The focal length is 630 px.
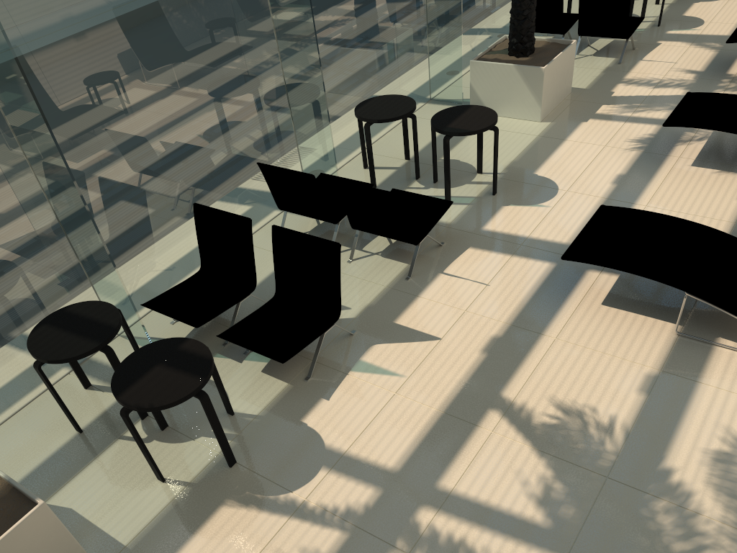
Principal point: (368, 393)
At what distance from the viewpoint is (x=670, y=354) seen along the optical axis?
480 centimetres

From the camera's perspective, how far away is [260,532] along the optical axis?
410cm

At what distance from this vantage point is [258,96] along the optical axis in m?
6.21

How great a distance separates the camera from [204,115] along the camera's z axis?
575 cm

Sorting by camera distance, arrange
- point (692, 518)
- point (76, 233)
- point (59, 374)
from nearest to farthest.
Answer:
point (692, 518), point (76, 233), point (59, 374)

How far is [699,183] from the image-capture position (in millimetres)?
6466

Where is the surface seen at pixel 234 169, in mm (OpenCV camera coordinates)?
(-1340, -2233, 6265)

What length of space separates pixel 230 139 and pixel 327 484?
3.73m

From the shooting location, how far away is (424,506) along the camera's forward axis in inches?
161

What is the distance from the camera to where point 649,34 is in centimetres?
965

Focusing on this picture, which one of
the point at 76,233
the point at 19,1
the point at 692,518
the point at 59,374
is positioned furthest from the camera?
the point at 59,374

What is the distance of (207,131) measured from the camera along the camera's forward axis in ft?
19.2

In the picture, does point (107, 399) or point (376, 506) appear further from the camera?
point (107, 399)

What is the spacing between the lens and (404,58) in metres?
7.99

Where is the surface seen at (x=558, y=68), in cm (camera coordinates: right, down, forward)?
(236, -403, 780)

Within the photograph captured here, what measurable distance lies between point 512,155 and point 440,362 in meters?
3.63

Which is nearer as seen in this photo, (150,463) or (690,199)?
(150,463)

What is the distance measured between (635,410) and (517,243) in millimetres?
2305

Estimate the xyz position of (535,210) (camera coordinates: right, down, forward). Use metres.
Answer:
(1.72, -1.88, 6.47)

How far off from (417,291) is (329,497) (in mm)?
2336

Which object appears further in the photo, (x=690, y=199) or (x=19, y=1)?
(x=690, y=199)

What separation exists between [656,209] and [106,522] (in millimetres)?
5725

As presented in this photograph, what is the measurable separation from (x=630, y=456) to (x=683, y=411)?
1.93 ft
